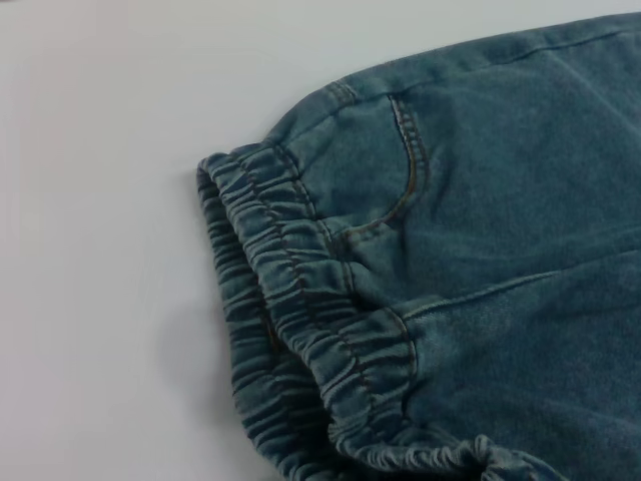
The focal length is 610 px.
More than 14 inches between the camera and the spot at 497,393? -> no
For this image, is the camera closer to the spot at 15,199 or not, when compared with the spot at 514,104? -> yes
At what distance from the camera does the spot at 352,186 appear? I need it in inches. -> 11.9 inches
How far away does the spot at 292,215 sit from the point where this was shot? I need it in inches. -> 11.2 inches
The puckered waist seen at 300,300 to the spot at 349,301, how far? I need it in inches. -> 0.8 inches
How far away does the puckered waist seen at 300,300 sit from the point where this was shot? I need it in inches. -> 10.2 inches
